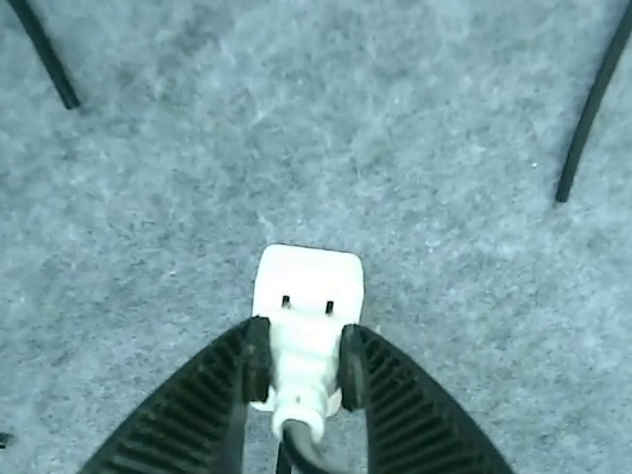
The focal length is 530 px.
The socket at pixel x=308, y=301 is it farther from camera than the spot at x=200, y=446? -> Yep
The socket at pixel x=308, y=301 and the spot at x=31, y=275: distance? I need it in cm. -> approx 8.3cm
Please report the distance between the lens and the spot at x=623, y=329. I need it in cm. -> Maybe 17.1cm.
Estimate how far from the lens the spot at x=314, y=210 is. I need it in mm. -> Depth: 154mm.
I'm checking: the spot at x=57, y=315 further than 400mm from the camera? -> Nope
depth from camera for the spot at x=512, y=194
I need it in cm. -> I'd estimate 15.2cm.
